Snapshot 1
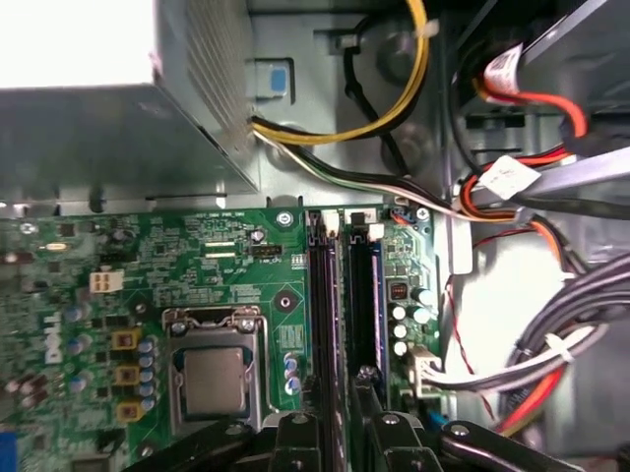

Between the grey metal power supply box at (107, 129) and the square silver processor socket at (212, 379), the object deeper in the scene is the square silver processor socket.
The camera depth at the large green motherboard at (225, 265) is 20 centimetres.
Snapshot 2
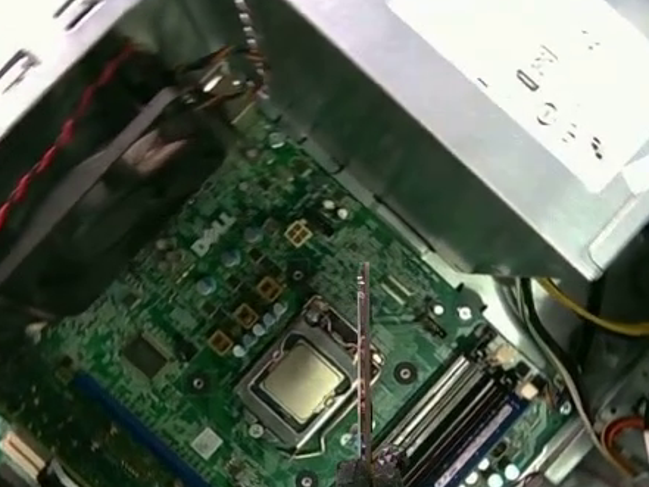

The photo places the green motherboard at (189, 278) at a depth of 30 centimetres.
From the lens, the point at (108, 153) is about 16 centimetres away.
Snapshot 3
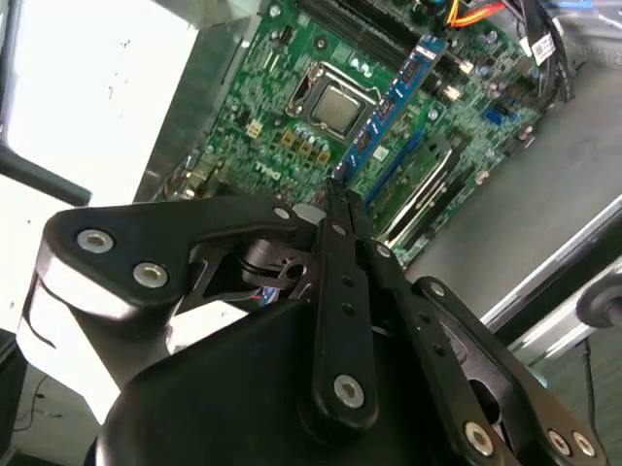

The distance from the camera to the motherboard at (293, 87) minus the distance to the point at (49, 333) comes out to 25 centimetres.
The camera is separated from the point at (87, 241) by 7 centimetres.
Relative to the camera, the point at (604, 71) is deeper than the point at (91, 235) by 22 centimetres.
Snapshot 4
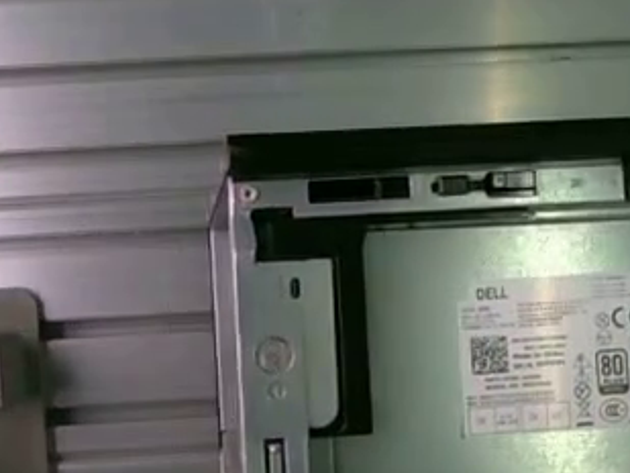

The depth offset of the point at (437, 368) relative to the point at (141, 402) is -14 centimetres.
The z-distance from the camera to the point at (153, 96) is 37 centimetres.
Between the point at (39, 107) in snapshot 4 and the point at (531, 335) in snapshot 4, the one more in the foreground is the point at (531, 335) in snapshot 4.
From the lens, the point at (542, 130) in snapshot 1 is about 21 centimetres away.
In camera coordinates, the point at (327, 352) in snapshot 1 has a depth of 20 centimetres.
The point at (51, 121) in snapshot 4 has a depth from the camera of 37 centimetres.
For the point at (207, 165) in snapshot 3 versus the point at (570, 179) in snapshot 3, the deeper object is the point at (207, 165) in snapshot 3.
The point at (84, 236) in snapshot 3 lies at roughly 7 centimetres from the camera.
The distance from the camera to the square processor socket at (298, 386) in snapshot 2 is 29 centimetres.
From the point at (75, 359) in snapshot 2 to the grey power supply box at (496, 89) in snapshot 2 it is 24 centimetres.
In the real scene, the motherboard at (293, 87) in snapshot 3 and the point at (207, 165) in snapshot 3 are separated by 11 centimetres, point to point.
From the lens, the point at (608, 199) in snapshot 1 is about 15 centimetres away.
